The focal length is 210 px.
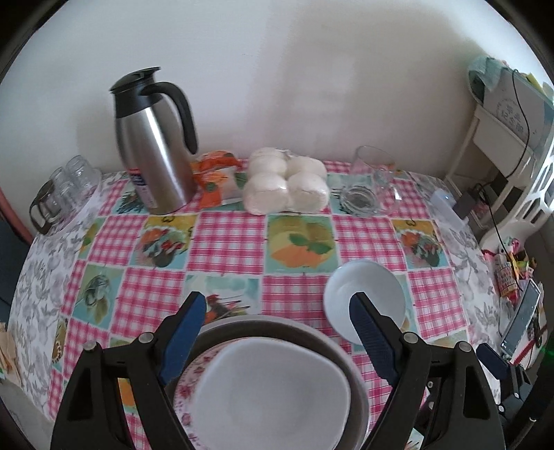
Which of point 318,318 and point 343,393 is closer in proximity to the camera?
point 343,393

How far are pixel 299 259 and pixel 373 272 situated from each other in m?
0.12

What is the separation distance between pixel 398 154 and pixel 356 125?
0.538ft

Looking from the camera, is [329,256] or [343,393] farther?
[329,256]

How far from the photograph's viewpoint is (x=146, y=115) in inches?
9.55

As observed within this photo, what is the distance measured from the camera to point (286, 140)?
0.49m

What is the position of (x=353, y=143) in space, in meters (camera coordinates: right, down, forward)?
(0.201, -0.244, 0.487)

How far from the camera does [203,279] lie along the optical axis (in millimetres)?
306

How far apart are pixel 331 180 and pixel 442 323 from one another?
0.37m

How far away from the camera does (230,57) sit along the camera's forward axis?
31.4 cm

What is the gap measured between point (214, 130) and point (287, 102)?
0.18m

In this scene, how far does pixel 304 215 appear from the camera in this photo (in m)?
0.38

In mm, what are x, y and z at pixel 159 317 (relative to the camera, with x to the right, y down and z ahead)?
(-174, 120, 266)

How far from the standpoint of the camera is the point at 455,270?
0.31 m

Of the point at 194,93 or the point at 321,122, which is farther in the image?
the point at 321,122

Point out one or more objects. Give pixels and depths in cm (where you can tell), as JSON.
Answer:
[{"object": "desk", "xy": [229, 239], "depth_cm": 34.9}, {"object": "floral plate", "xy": [189, 381]}, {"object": "metal pan", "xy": [308, 331], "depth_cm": 21.1}, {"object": "white bowl", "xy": [270, 388]}]

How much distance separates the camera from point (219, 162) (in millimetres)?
417

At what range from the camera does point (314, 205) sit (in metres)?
0.36
